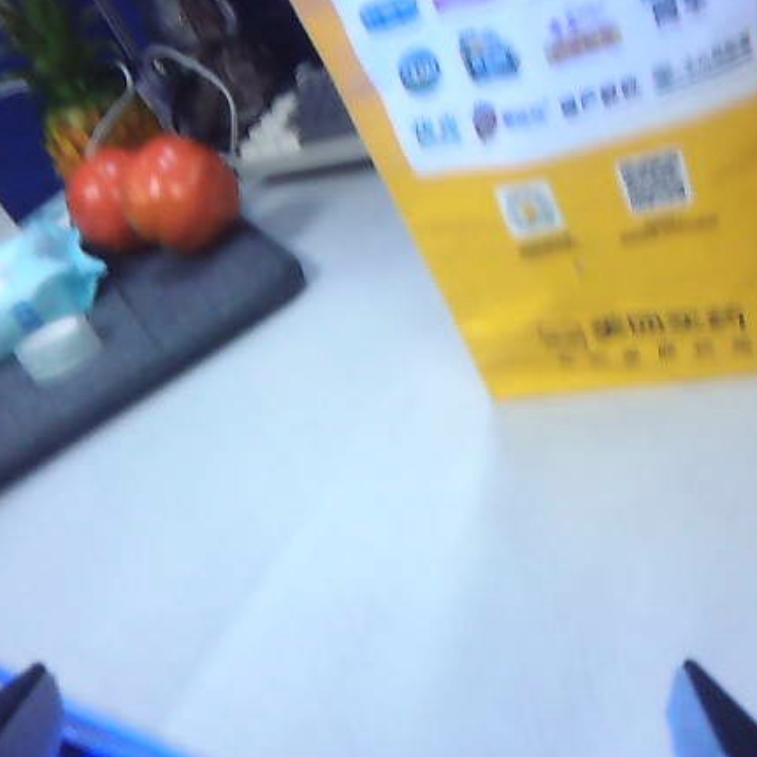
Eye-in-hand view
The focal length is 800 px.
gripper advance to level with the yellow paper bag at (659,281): 19.0 centimeters
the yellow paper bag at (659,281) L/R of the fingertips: Right
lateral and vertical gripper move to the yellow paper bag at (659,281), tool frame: Right: 8.1 centimeters / down: 3.8 centimeters
